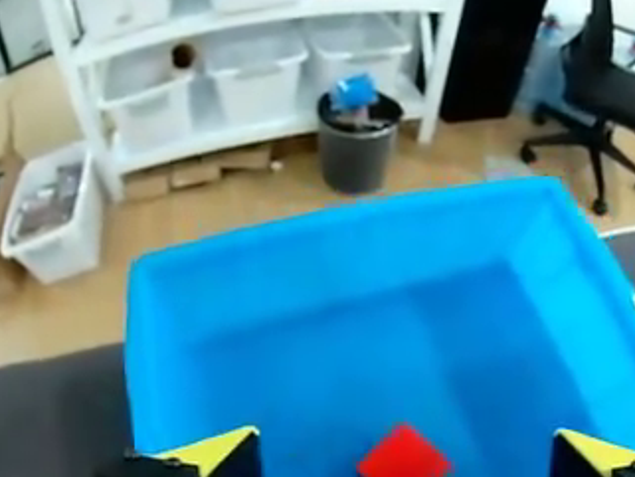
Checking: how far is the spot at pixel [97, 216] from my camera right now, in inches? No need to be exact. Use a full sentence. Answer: Along the camera's viewing axis, the spot at pixel [97, 216] is 49 in out.
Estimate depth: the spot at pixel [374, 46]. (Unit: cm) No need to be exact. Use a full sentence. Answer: Looking through the camera, the spot at pixel [374, 46] is about 127 cm away.
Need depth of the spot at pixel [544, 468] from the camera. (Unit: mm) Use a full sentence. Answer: Along the camera's viewing axis, the spot at pixel [544, 468] is 171 mm out.
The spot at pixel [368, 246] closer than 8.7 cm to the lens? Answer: No.
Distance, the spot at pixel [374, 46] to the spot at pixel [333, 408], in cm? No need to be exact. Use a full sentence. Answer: Measured in 3D, the distance from the spot at pixel [374, 46] to the spot at pixel [333, 408] is 130 cm.
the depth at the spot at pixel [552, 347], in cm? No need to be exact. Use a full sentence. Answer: The estimated depth of the spot at pixel [552, 347] from the camera is 21 cm.
